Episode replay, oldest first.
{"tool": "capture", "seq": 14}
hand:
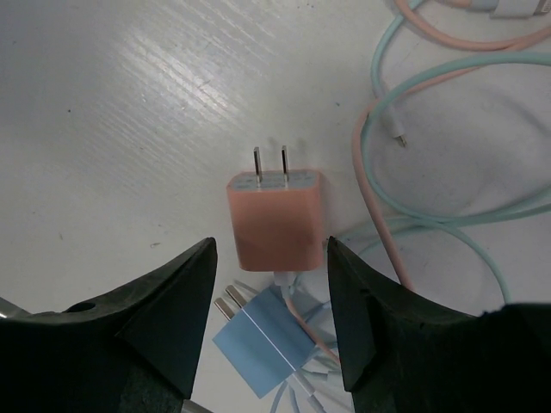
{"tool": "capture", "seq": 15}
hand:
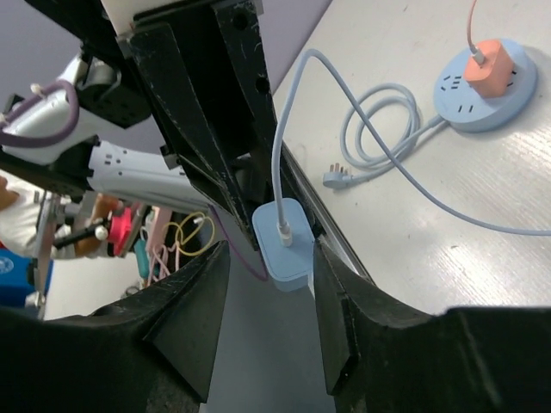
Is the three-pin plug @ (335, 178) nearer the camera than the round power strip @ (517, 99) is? No
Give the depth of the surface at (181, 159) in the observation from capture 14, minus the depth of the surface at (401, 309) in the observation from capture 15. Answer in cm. 9.7 centimetres
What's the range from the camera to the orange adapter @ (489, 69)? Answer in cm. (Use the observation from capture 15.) Approximately 32.9 centimetres
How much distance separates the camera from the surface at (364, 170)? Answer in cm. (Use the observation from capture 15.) Approximately 52.0 centimetres
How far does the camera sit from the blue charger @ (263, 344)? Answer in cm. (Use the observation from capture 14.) Approximately 17.8 centimetres
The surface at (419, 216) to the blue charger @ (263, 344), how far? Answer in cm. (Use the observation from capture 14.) Approximately 10.5 centimetres
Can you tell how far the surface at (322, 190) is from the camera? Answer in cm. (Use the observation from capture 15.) Approximately 58.2 centimetres
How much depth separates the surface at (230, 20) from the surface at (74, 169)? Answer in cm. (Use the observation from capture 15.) Approximately 28.8 centimetres
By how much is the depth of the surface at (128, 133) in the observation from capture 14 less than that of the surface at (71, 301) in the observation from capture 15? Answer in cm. 213.0 centimetres
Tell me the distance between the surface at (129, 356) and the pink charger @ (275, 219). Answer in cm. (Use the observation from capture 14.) Approximately 8.7 centimetres
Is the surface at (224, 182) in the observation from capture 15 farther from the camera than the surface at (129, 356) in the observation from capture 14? Yes
